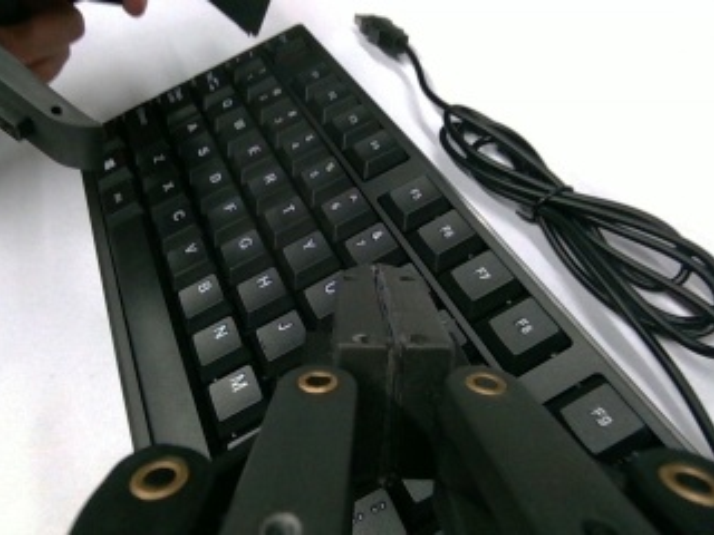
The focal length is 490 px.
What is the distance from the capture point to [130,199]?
0.20 meters

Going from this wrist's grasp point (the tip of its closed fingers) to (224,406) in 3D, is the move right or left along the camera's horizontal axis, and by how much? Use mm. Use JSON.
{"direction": "left", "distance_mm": 40}

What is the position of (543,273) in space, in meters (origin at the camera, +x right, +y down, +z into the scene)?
(0.062, 0.002, 0.167)

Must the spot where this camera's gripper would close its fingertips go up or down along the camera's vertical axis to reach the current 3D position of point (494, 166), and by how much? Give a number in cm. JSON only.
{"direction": "up", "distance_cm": 4.4}

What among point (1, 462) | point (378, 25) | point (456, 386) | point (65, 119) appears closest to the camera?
point (456, 386)

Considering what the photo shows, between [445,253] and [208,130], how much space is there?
0.12 meters

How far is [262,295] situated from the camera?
15.6 centimetres

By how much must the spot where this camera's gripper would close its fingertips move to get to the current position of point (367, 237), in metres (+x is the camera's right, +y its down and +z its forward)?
(0.002, -0.016, 0.047)

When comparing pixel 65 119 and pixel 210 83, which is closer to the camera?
pixel 65 119

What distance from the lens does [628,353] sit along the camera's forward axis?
147mm

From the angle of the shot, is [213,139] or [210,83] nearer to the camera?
[213,139]

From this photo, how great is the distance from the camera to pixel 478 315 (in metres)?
0.14

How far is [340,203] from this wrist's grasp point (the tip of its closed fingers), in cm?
6.5

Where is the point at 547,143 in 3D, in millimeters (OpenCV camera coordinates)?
(76, -49, 198)

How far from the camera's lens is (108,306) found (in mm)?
172

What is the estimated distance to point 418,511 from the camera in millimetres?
115

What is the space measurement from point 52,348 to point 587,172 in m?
0.22

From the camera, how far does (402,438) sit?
77 mm

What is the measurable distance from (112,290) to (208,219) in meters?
0.04

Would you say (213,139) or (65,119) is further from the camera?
(213,139)

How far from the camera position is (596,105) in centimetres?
20.5

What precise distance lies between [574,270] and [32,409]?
196 mm

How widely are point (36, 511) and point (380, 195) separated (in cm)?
15.4

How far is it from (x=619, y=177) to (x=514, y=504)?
6.50 inches

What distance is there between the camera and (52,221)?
22.2 cm

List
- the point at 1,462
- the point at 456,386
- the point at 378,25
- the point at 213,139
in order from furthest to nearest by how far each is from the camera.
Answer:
the point at 378,25 → the point at 213,139 → the point at 1,462 → the point at 456,386

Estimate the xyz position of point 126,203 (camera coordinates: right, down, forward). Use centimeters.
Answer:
(-9.5, -2.6, 19.4)
